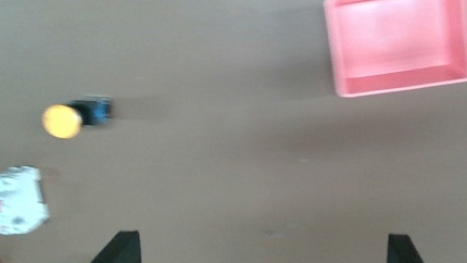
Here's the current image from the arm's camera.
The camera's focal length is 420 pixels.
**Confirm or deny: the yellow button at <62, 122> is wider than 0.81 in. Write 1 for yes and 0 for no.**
1

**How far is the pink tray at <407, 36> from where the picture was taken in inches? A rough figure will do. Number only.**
20

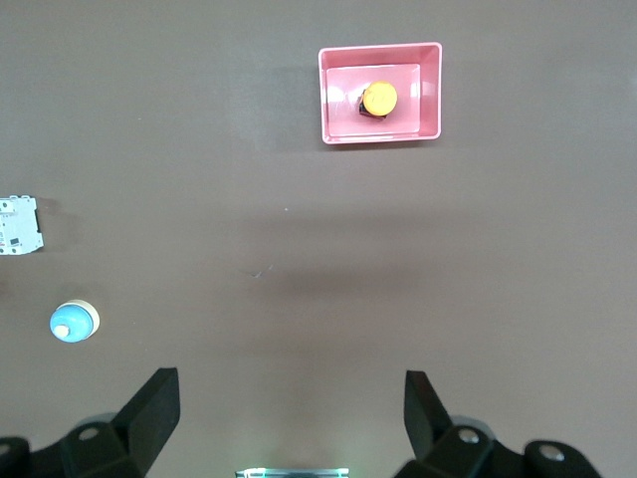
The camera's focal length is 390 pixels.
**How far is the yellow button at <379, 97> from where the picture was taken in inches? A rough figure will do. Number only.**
18

